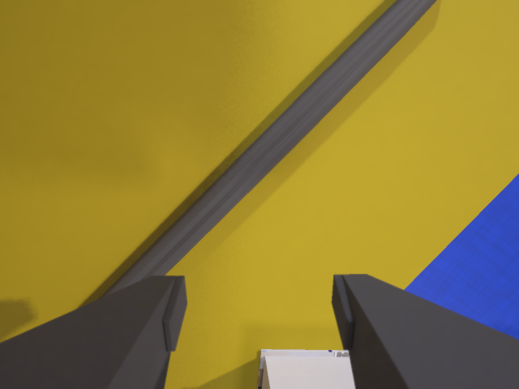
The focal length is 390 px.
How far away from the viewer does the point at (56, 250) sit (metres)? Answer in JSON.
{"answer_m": 0.124}

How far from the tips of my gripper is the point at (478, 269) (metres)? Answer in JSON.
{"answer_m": 0.093}

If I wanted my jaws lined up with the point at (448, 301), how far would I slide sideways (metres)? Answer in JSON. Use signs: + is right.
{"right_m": 0.069}

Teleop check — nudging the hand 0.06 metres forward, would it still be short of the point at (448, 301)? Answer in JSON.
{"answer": false}

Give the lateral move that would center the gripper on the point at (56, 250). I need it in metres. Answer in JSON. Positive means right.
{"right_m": -0.064}

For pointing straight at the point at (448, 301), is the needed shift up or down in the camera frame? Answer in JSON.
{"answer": "down"}

